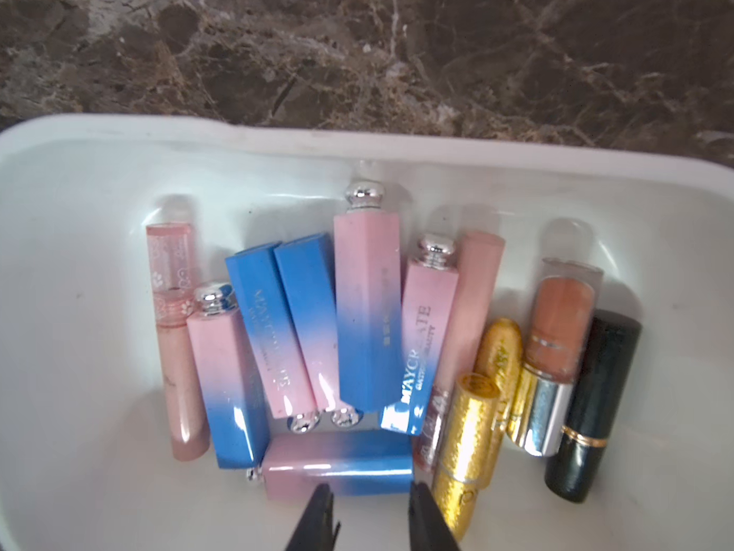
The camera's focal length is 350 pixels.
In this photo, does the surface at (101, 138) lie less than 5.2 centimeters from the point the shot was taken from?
no

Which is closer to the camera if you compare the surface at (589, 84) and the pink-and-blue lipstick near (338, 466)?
the surface at (589, 84)

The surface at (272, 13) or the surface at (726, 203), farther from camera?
the surface at (272, 13)

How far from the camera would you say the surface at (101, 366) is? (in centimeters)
15.8 centimeters

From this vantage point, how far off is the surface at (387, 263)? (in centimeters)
13.5 centimeters

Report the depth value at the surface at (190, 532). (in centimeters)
15.8 centimeters

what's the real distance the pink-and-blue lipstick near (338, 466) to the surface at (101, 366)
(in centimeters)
11.2 centimeters

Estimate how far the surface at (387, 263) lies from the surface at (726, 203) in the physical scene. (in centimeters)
9.4 centimeters

